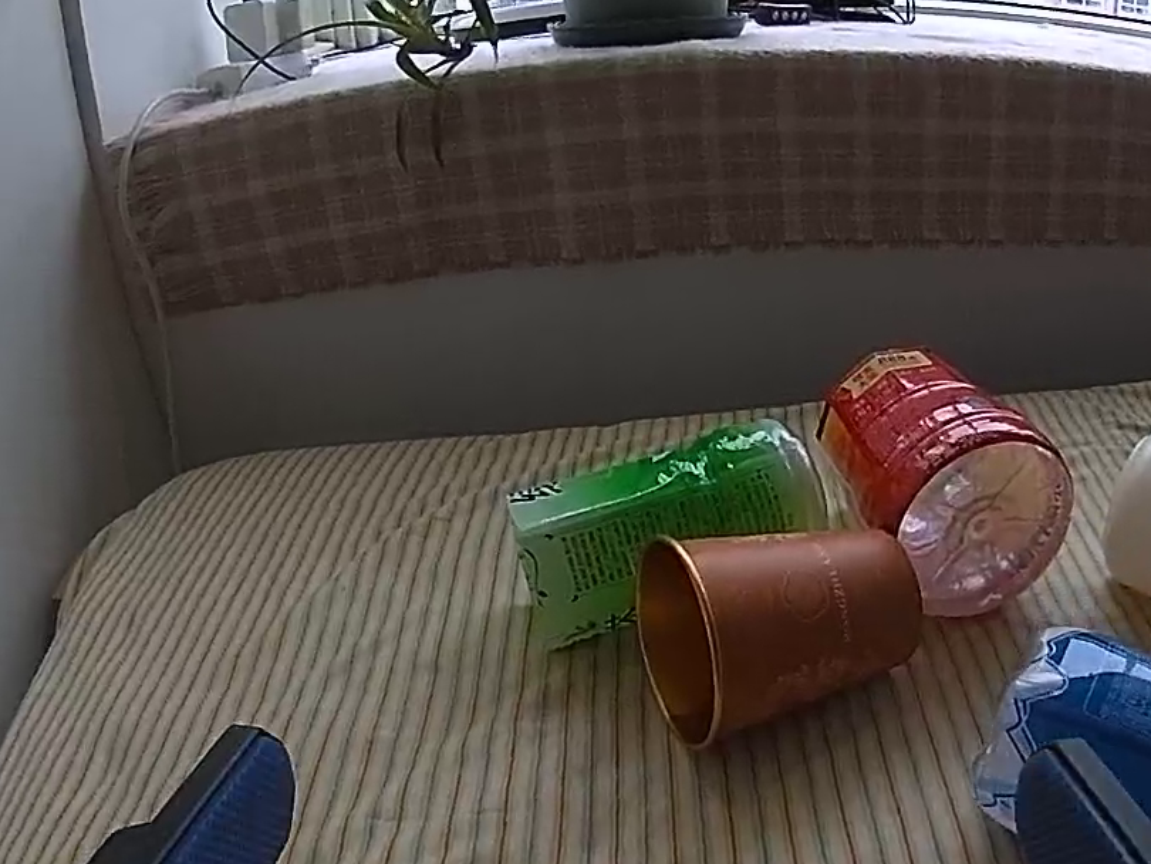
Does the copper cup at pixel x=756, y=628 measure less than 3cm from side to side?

Nope.

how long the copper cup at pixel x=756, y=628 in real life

About 9.8cm.

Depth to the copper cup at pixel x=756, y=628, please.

About 25.9cm.

